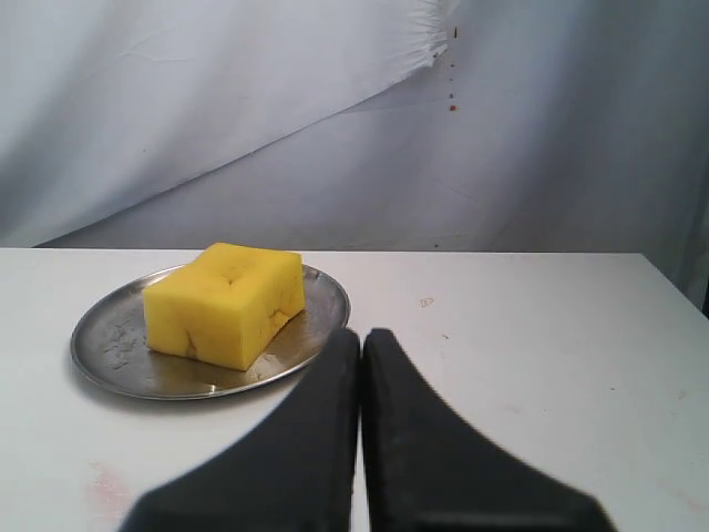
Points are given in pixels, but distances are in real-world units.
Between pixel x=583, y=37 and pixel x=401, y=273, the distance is 518 millimeters.
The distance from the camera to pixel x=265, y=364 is 497 millimeters.
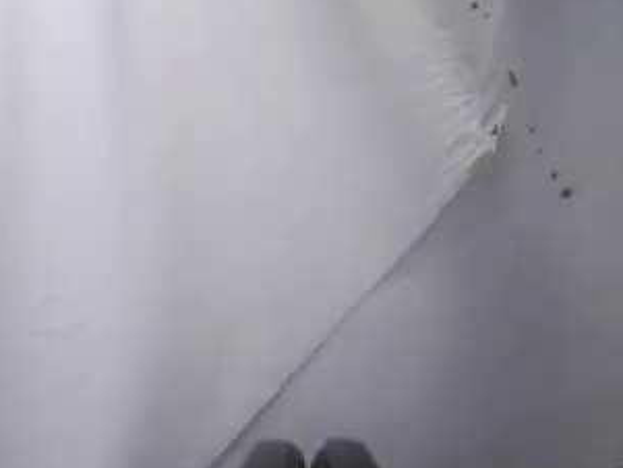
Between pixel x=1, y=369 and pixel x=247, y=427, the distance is 243 millimeters.
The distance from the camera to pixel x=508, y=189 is 963 millimeters.
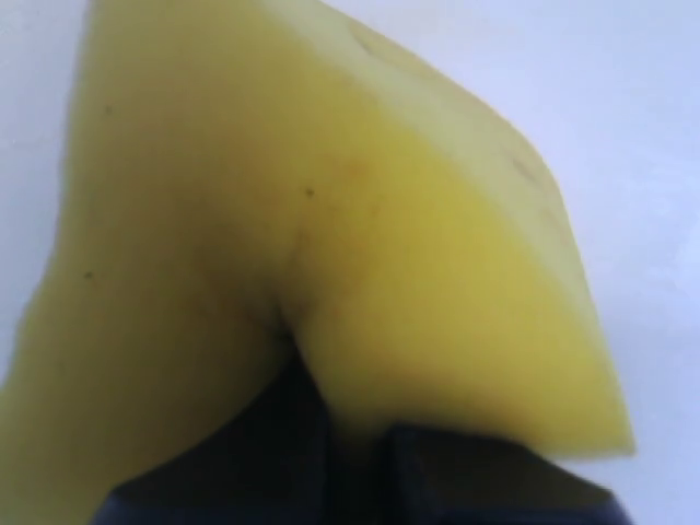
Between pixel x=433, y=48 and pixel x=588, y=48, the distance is 34 millimeters.
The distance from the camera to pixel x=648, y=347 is 129 millimeters.
